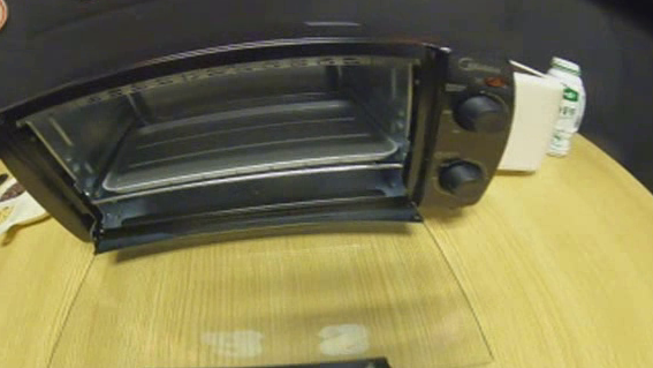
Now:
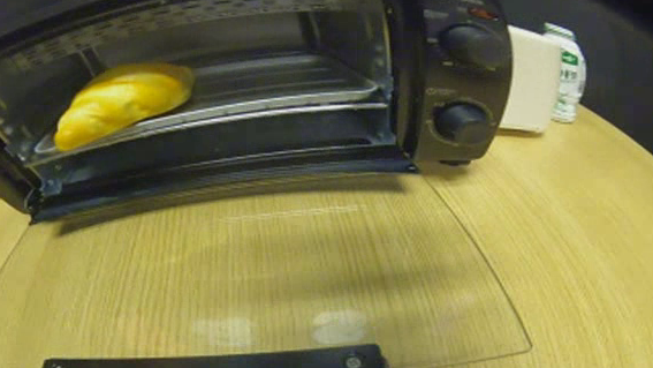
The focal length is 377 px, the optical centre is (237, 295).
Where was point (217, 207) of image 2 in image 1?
[256, 243]
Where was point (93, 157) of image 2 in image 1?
[151, 199]
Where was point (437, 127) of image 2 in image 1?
[440, 182]
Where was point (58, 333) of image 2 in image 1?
[126, 347]
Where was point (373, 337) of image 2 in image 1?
[380, 351]
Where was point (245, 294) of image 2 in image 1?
[283, 317]
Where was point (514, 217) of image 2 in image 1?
[497, 254]
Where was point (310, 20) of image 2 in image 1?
[337, 69]
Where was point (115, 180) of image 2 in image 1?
[170, 217]
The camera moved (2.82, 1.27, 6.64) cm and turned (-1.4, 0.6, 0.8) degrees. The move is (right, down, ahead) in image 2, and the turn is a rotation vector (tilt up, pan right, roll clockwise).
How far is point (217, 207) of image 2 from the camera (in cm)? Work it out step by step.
Match in image 1: (256, 243)
Lens distortion: too large to triangulate
Depth ~ 28.0 cm
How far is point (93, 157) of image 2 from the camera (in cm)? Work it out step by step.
Match in image 1: (151, 199)
Lens distortion: too large to triangulate
Depth ~ 25.8 cm
